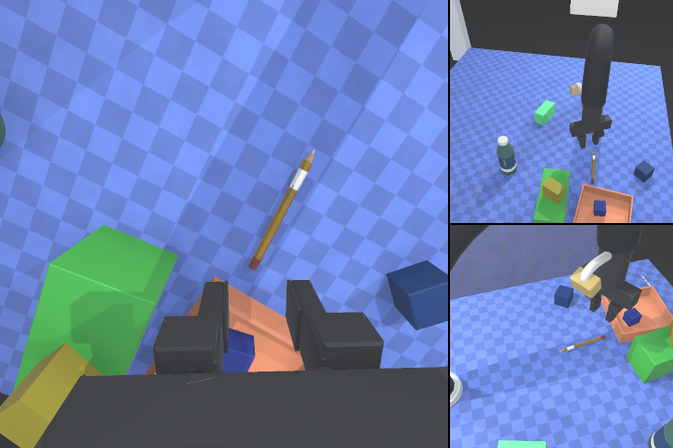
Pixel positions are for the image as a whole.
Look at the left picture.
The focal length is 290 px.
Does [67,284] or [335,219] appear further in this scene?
[335,219]

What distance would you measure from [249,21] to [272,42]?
0.025 meters

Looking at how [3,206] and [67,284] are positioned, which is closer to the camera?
[67,284]

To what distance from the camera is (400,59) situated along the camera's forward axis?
23.5 cm

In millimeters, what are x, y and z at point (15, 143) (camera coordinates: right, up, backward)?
(-190, 74, -276)

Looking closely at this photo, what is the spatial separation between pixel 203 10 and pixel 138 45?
61 millimetres

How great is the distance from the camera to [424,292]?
254mm

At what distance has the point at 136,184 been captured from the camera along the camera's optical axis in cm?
28.1

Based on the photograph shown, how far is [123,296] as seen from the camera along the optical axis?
8.56 inches

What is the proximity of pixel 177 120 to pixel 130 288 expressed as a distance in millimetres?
150

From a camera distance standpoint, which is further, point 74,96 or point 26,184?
point 26,184

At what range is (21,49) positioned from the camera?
0.251 metres

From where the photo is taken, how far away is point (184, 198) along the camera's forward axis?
283mm

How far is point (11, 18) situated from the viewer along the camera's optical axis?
0.244 m

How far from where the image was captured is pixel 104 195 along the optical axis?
11.29 inches

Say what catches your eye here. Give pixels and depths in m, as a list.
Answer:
- pencil (282,211): 0.273 m
- box (99,301): 0.220 m
- block (40,396): 0.196 m
- cube (424,295): 0.255 m

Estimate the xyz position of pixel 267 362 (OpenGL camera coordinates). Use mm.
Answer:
(52, -165, -337)

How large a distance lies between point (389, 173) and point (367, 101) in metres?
0.071
